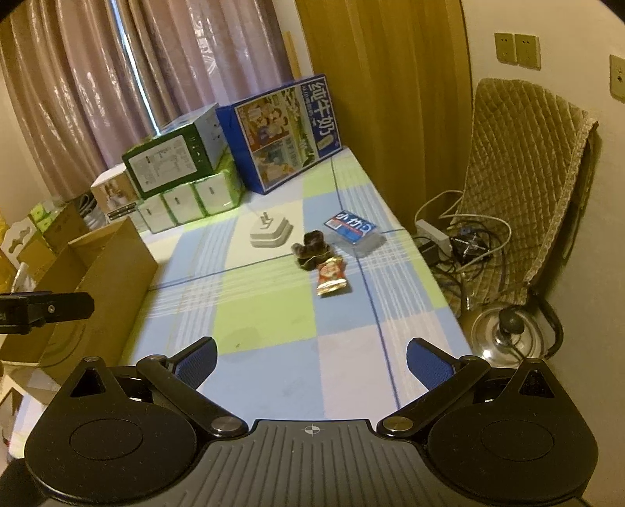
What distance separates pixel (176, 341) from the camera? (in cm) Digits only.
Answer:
39.5
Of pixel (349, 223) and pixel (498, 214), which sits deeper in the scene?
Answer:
pixel (498, 214)
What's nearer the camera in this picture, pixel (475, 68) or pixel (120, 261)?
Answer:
pixel (120, 261)
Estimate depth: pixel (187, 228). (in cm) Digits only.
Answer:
65.1
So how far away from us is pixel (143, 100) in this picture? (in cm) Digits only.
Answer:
122.9
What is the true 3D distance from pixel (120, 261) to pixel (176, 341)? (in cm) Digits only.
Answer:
18.5
